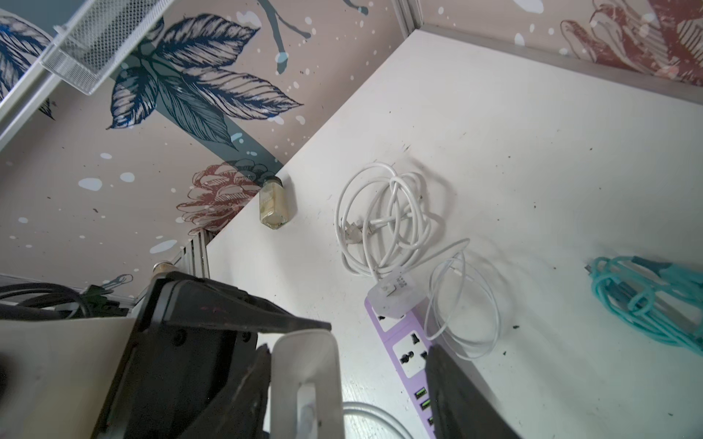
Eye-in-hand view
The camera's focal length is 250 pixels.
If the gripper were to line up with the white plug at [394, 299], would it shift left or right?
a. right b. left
a

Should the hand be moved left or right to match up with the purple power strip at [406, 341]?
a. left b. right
b

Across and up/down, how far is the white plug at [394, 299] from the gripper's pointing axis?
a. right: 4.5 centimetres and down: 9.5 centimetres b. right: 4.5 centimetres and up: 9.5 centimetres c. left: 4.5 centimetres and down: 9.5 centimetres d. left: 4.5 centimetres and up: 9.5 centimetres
a

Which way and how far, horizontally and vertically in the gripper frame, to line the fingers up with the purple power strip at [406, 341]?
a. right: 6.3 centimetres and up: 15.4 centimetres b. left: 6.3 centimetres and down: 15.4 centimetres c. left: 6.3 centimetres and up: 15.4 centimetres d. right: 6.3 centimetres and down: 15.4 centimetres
d

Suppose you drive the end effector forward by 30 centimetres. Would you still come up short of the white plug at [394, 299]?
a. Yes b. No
b

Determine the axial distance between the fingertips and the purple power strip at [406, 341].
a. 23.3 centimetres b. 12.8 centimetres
b

